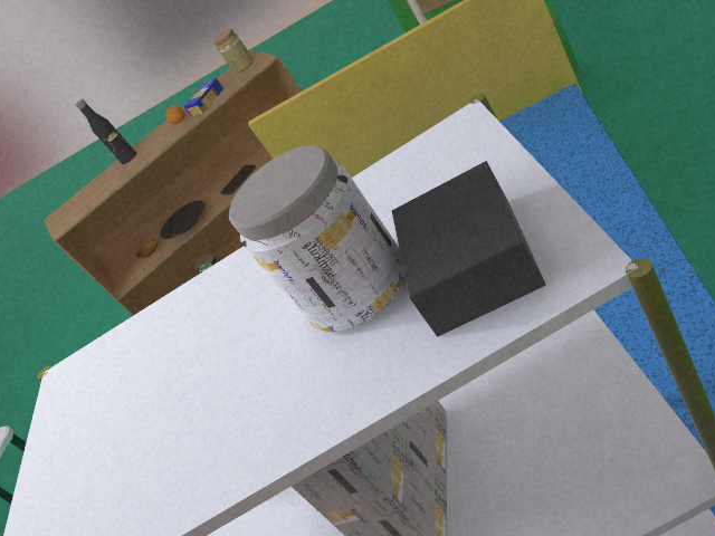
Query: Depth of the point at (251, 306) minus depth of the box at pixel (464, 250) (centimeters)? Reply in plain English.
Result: 16.3 centimetres.
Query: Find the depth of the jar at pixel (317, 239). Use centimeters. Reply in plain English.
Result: Looks like 47.6 centimetres.
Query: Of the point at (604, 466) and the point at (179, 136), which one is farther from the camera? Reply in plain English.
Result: The point at (179, 136) is further away.
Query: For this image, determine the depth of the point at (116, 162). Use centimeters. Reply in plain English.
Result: It's 249.3 centimetres away.
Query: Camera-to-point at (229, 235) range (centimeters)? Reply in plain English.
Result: It's roughly 278.1 centimetres from the lens.
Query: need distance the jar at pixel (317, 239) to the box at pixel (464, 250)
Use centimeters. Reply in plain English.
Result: About 9.3 centimetres.
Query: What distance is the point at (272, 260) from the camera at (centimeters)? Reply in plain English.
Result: Maybe 48.9 centimetres.
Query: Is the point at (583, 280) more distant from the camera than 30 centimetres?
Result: yes
